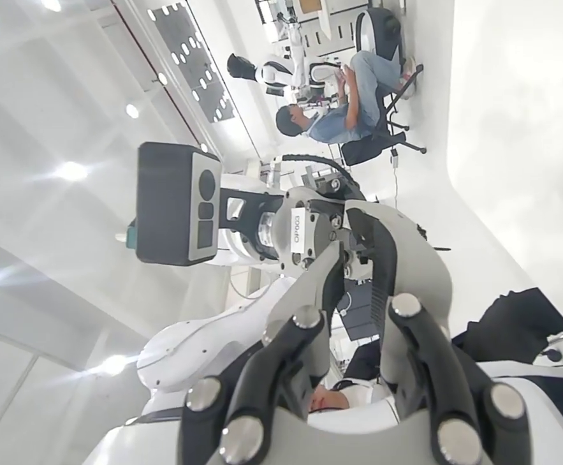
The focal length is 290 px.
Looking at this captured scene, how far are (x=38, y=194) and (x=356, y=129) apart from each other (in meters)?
4.090

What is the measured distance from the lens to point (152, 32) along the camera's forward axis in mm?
6230

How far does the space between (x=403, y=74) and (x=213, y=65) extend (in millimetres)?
4943

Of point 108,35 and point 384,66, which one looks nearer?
point 384,66

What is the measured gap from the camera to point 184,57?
249.55 inches

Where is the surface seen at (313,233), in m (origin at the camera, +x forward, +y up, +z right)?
(0.204, -0.001, 0.025)

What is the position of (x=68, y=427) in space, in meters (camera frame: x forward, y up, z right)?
(4.167, -2.383, -2.462)

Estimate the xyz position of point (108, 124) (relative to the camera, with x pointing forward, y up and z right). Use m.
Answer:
(5.396, 1.701, -2.584)

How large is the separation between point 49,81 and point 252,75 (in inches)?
137.84

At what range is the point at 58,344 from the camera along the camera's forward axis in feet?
14.239

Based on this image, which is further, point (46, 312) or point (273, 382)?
point (46, 312)

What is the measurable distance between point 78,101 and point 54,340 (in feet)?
10.944

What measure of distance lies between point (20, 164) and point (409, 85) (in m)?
4.565

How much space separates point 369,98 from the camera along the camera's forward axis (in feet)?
7.336

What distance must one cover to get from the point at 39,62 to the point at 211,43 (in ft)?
8.736

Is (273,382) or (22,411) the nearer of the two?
(273,382)

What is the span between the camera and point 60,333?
14.358ft

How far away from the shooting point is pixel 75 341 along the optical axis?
451.9cm

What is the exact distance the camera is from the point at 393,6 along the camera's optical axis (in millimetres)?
2332

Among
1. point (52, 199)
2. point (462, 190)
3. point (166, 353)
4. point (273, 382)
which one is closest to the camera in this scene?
point (273, 382)

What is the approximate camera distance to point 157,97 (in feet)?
21.563

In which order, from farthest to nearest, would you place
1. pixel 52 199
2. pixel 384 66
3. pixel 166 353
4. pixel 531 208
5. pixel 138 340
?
1. pixel 138 340
2. pixel 52 199
3. pixel 384 66
4. pixel 166 353
5. pixel 531 208

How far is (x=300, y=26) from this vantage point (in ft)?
8.462
